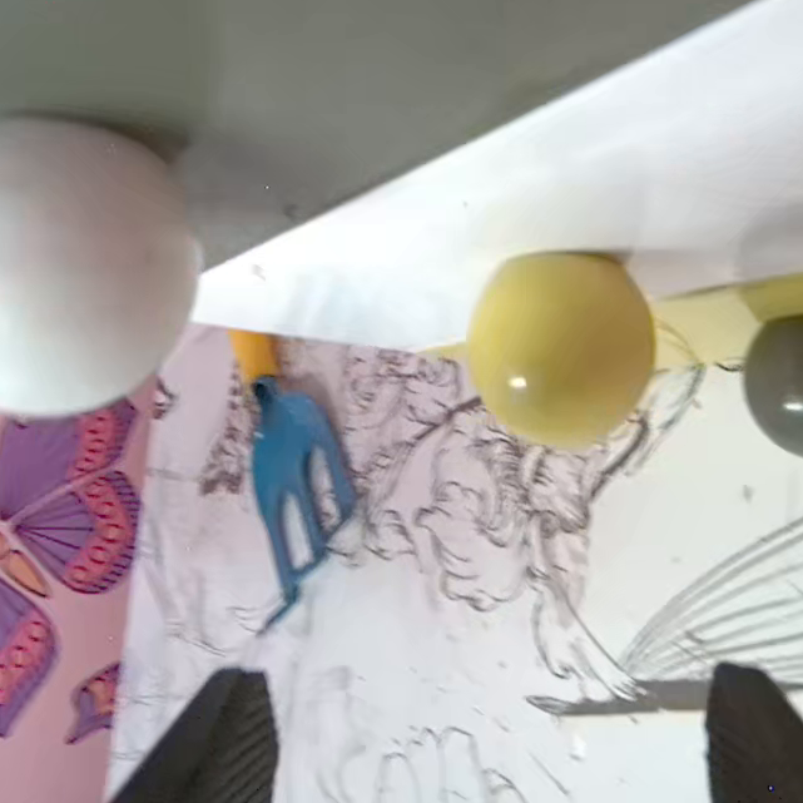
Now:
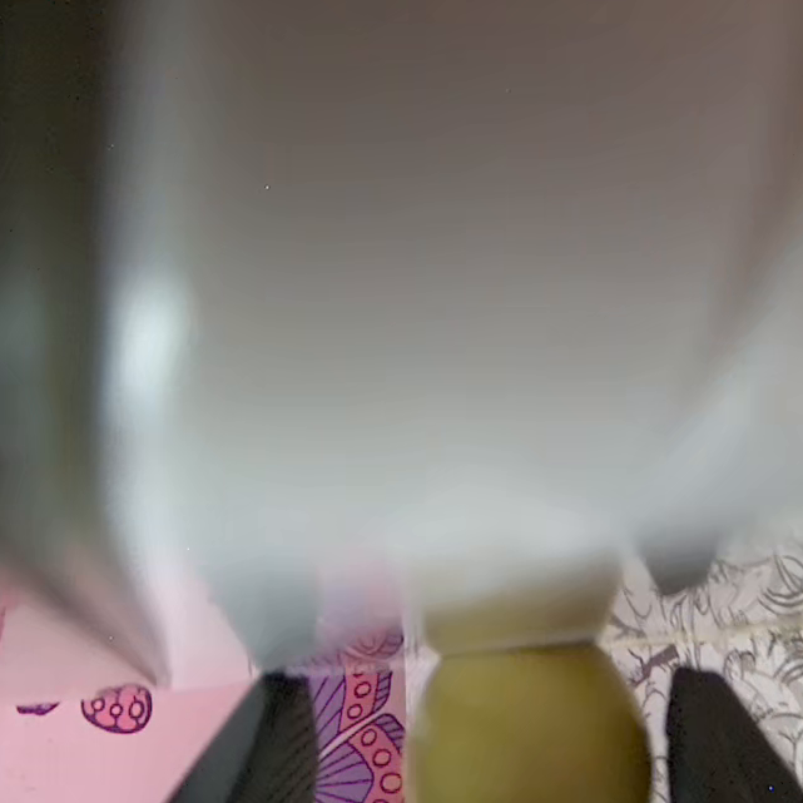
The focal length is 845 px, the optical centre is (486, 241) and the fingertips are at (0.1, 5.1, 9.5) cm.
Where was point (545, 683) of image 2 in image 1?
[594, 273]
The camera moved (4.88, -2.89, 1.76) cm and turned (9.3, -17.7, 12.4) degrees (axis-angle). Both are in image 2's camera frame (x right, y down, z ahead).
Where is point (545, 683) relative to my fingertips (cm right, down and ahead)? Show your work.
Same point in image 1: (594, 273)
Lens distortion: small
With the camera's turn undone = (594, 273) rotated by (-9.3, 17.7, -12.4) degrees = (904, 365)
Parallax in x = 904 - 545 = 359 px
Pixels from centre = 904 - 486 = 418 px
Depth = (focal length * move right - pixels from centre * move ahead) / parallax = (845 * 4.88 - 418 * 1.76) / 359 = (4123.6 - 735.68) / 359 = 3387.92 / 359 = 9.4 cm
Right of the camera ≈ 0.7 cm
Down from the camera ≈ 4.6 cm
Offset = (right, down, depth) - fingertips = (0.7, 4.6, 9.4) - (0.1, 5.1, 9.5) = (0.6, -0.5, -0.1) cm
Between the fingers? yes
